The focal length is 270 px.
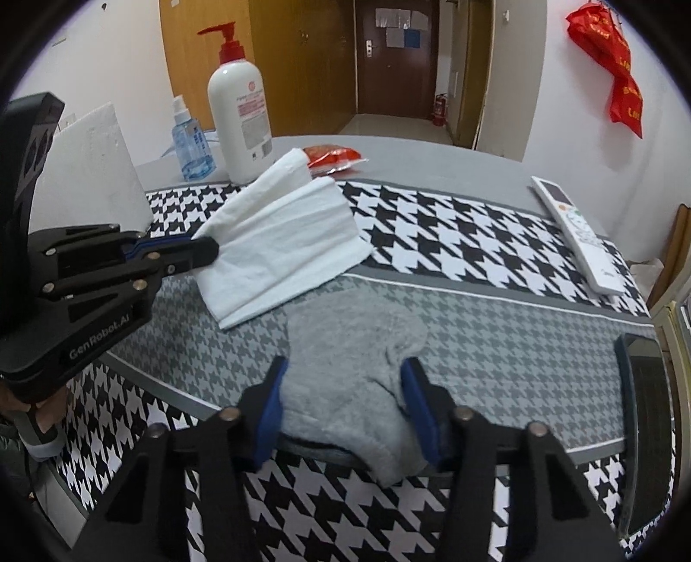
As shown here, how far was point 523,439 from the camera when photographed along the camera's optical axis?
6.0 centimetres

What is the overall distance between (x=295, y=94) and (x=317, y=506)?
1888 millimetres

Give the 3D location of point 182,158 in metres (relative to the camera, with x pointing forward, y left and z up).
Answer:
(0.278, 0.226, 0.187)

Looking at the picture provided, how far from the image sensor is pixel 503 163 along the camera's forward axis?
30.7 cm

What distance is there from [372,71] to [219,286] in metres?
3.720

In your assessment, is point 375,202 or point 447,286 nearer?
point 447,286

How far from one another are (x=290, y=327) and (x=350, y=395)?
55 mm

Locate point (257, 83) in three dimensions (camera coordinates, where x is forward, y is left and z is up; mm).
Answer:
(206, 95, 227)

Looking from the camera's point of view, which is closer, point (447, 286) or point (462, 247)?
point (447, 286)

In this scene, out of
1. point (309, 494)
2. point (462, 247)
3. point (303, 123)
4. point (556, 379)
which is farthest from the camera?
point (303, 123)

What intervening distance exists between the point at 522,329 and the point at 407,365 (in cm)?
9.3

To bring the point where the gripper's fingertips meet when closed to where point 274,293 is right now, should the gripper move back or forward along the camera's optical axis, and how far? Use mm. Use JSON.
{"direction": "forward", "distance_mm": 34}

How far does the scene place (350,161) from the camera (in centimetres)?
25.4

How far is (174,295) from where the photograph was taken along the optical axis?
0.173m

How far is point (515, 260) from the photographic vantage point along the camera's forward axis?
182 mm

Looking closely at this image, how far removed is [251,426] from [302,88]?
199.1 centimetres

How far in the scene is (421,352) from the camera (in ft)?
0.452

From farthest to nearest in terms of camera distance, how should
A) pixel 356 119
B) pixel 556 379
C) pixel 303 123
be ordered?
pixel 356 119 → pixel 303 123 → pixel 556 379

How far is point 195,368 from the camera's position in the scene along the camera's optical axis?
0.446 feet

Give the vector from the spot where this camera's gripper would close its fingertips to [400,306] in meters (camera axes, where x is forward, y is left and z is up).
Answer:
(0.027, -0.032, 0.029)

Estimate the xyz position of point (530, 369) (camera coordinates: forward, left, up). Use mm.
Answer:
(126, -111, -45)

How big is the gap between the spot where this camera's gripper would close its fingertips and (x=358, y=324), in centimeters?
2.6

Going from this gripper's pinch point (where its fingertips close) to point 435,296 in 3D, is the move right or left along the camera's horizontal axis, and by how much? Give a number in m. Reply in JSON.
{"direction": "right", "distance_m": 0.056}

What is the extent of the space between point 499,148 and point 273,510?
1649 millimetres

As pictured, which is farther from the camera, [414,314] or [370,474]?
[414,314]

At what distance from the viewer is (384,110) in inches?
114.89

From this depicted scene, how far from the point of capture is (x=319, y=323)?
0.148 meters
